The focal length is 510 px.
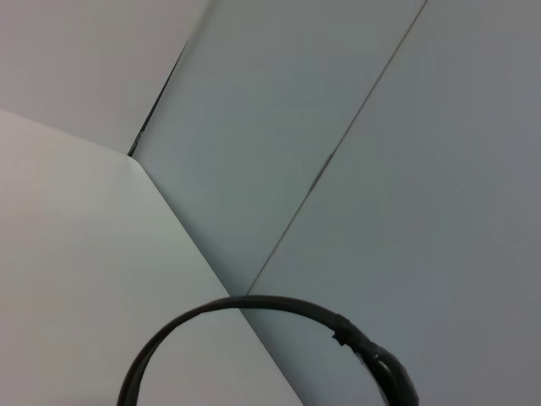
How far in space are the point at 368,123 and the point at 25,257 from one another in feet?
1.121

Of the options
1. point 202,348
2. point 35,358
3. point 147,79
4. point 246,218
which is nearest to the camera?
point 35,358

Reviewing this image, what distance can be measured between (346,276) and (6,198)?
0.341 meters

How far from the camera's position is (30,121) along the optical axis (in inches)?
28.93

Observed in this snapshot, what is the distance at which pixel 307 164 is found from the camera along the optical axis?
1.869ft

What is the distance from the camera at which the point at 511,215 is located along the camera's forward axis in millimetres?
394

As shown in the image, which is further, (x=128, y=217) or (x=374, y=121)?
(x=128, y=217)

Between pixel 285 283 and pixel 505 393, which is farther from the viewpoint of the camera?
pixel 285 283

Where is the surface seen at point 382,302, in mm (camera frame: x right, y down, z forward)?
(95, 88, 459)

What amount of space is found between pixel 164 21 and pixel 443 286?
0.564 meters

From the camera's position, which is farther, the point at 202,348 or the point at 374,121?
the point at 374,121

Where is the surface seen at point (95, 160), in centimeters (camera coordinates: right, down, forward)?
(-26.0, -6.3, 73.8)

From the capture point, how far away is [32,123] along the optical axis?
732mm

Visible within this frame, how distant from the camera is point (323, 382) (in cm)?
48.4

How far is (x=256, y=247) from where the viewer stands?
23.54 inches

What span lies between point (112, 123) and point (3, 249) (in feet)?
1.341

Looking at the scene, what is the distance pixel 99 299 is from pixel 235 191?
0.249m

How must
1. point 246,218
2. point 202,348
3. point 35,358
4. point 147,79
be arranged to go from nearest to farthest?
1. point 35,358
2. point 202,348
3. point 246,218
4. point 147,79

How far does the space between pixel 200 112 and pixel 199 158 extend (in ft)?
0.244

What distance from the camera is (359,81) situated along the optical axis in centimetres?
54.1

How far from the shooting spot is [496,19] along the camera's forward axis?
1.457ft

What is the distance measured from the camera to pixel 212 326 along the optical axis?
508 mm

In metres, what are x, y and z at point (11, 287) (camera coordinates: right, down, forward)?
(-0.202, 0.063, 0.394)
